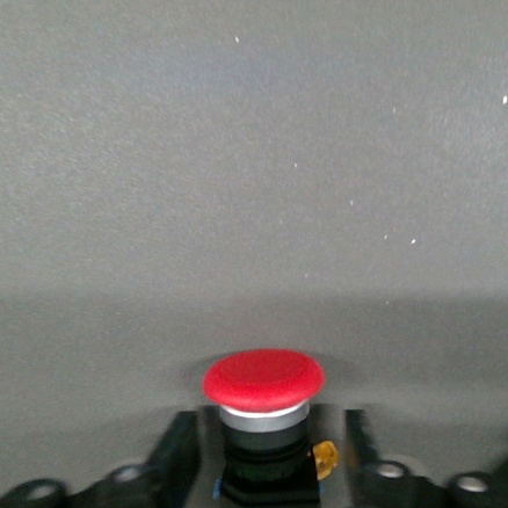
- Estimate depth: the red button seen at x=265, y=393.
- 5.4 inches.
